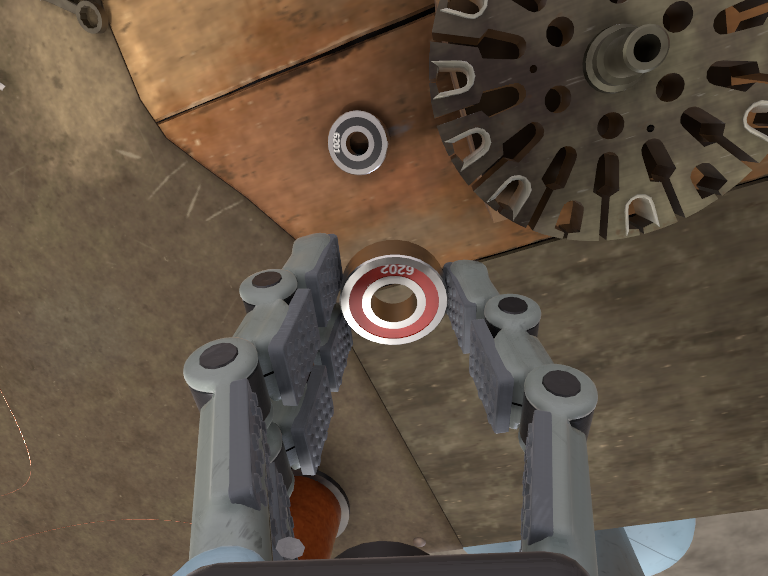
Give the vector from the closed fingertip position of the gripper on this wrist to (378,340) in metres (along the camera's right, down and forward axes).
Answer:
(-0.005, 0.013, 0.006)

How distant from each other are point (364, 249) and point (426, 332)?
0.114ft

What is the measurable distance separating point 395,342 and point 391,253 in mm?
34

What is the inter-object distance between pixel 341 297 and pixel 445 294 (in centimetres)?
3.3

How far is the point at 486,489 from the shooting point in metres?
0.310

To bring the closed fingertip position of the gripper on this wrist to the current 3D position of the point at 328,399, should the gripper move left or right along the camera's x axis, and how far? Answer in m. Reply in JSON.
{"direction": "left", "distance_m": 0.020}

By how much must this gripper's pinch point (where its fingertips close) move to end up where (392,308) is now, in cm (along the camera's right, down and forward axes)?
(-0.1, 0.3, 0.9)

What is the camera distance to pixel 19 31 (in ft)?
0.793

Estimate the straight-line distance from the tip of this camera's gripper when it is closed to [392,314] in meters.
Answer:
0.007

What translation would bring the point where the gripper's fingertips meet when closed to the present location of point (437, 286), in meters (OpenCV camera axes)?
(0.013, -0.005, -0.005)

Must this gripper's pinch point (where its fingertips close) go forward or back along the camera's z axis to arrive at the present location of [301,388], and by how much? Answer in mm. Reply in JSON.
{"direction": "back", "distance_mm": 41}

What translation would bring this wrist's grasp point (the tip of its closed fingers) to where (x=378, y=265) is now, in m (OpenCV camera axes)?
(-0.005, -0.011, -0.009)

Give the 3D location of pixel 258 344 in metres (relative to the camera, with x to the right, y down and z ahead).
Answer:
(-0.027, 0.012, 0.097)

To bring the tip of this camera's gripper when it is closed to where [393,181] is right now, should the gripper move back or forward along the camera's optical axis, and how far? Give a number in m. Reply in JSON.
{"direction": "forward", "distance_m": 0.100}

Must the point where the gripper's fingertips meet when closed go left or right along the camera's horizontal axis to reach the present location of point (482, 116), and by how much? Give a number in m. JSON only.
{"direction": "right", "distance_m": 0.029}

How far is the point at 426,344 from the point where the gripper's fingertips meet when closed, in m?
0.137

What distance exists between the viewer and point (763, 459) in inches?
10.84

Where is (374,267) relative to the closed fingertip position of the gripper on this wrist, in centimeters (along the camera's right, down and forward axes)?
(-0.6, -1.1, -0.9)

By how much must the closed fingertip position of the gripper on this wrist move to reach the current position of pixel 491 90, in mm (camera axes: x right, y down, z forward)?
(33, -72, 7)

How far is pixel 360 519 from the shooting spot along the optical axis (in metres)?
0.332
